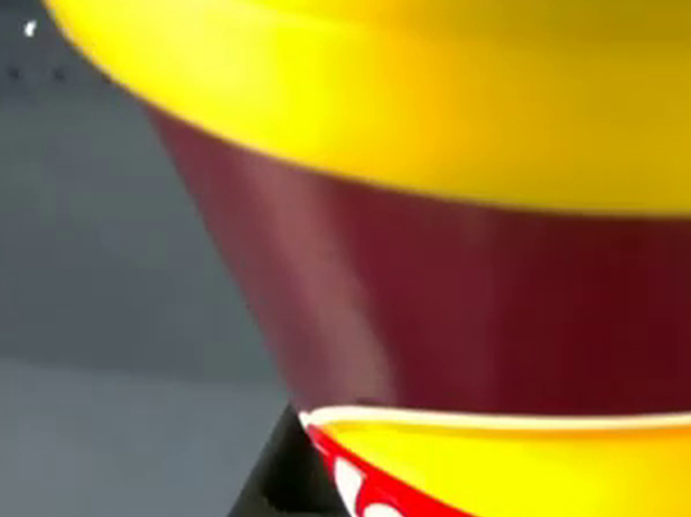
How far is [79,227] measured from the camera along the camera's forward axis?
1.151 feet

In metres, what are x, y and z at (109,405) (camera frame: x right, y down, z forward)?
(-0.084, 0.054, 0.288)

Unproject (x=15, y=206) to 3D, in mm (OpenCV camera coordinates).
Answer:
(-144, -22, 366)

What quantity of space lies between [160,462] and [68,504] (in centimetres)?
3.2

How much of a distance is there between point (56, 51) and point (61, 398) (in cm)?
18.0

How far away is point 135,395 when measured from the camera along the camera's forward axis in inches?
11.39

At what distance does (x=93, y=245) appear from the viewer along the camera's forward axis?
13.48 inches

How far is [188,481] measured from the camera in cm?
26.3

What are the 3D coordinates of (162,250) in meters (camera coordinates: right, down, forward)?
(-0.074, -0.003, 0.334)

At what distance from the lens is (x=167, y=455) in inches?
10.66

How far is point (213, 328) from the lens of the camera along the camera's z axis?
0.303 metres

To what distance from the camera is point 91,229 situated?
349 mm

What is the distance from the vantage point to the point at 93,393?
0.962ft

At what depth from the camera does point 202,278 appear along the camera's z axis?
32.1 cm
